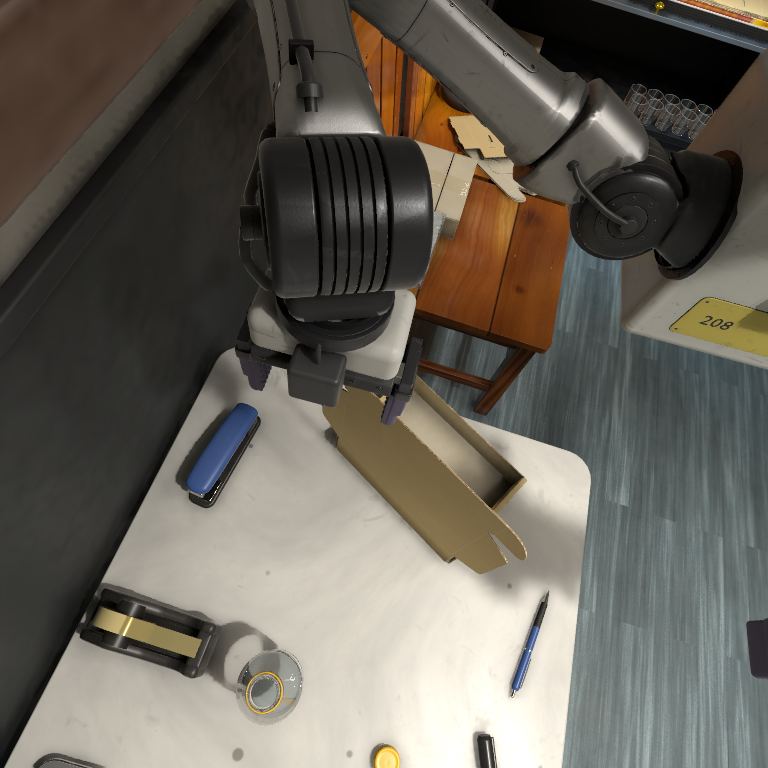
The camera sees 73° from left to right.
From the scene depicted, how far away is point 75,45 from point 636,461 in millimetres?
1819

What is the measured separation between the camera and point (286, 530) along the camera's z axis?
0.706 metres

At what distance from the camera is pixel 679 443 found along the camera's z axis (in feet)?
5.601

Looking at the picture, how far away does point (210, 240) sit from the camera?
0.693 metres

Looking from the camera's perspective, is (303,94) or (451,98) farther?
(451,98)

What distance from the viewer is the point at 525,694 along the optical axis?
2.151ft

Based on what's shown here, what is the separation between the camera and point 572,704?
1.323 meters

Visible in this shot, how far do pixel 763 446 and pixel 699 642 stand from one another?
0.718 metres

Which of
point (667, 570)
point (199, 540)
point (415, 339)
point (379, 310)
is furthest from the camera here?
point (667, 570)

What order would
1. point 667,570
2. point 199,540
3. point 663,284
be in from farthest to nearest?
point 667,570, point 199,540, point 663,284

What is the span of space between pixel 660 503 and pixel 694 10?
4.637ft

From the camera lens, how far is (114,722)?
0.588m

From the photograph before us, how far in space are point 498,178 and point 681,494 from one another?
112.1 cm

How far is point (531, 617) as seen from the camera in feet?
2.289

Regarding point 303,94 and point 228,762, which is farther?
point 228,762

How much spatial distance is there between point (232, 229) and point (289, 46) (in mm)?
543

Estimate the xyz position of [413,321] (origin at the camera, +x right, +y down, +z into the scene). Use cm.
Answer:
(10.1, -21.5, 178.4)

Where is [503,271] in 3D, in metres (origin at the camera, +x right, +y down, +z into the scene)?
(0.308, -0.290, 1.336)

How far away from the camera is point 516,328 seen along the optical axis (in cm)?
125.8

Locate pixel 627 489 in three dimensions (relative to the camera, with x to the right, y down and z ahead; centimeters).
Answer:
(75.5, 32.7, 160.9)

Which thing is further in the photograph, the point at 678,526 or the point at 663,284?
the point at 678,526

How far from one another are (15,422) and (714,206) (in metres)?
0.653

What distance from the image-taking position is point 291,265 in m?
0.222
